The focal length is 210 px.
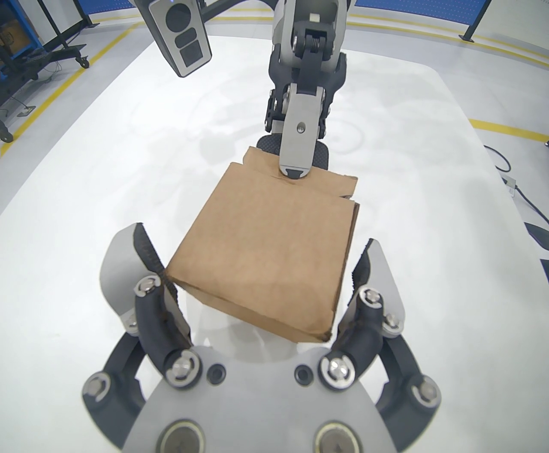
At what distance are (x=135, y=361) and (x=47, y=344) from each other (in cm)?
14.3

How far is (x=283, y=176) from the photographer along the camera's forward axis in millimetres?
127

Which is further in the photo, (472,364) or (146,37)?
(146,37)

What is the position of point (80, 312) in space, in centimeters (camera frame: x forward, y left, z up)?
(15.8, 14.7, -6.6)

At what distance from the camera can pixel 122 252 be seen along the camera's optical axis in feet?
0.269

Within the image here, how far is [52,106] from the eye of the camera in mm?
1386

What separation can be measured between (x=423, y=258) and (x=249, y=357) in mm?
181

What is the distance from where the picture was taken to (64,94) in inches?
57.61

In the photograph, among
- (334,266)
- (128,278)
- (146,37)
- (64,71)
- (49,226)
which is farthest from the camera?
(146,37)

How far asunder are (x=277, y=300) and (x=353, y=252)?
12.4cm

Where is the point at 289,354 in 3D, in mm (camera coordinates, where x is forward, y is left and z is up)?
(149, -20, -91)

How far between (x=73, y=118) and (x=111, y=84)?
4.993 feet

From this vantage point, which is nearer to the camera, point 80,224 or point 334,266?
point 334,266

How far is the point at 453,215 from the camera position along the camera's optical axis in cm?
21.6

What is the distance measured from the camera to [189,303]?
164mm

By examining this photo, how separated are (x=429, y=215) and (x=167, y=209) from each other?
0.277 m

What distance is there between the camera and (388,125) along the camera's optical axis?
0.288 m

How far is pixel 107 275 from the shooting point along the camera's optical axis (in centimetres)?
7.6

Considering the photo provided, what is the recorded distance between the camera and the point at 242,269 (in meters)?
0.101

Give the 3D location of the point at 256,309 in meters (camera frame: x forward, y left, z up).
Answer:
(0.093, 0.003, -0.036)

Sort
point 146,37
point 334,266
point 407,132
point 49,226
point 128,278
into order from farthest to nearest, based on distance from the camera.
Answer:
point 146,37 > point 407,132 > point 49,226 > point 334,266 > point 128,278

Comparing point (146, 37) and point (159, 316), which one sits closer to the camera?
point (159, 316)
